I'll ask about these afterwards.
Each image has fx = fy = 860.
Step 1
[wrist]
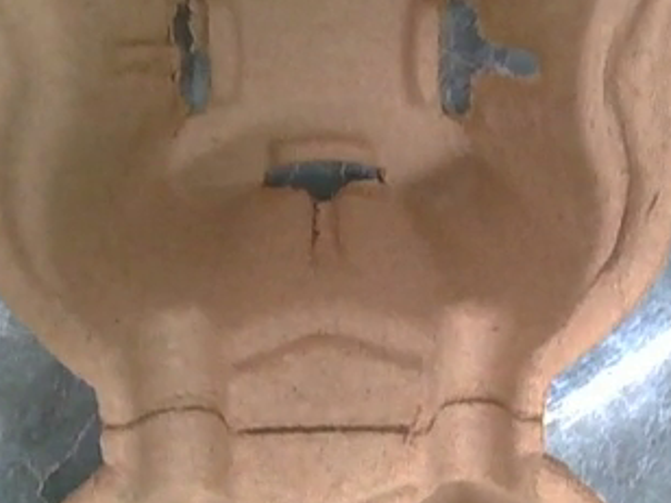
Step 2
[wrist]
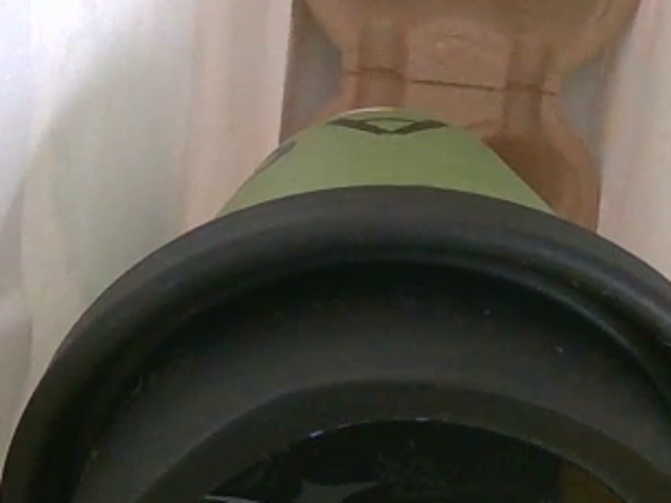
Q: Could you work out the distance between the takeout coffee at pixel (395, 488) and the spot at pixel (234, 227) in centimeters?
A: approximately 2.9 centimetres
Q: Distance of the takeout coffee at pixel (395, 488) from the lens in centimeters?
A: approximately 7.8 centimetres
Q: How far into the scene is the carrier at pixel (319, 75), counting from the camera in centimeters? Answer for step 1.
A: approximately 15.7 centimetres
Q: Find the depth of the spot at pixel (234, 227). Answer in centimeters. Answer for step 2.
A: approximately 8.4 centimetres
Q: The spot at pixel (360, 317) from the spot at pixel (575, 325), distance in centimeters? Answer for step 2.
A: approximately 2.3 centimetres
